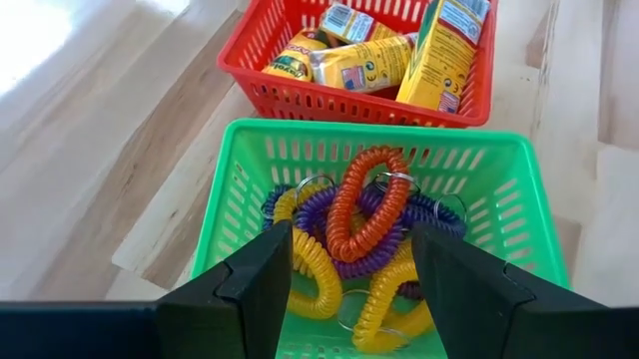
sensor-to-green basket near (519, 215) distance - 15 centimetres
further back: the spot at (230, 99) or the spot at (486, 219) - the spot at (230, 99)
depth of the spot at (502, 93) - 25 centimetres
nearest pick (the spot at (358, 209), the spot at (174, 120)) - the spot at (358, 209)
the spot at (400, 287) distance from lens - 16 centimetres
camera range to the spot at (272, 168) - 19 centimetres
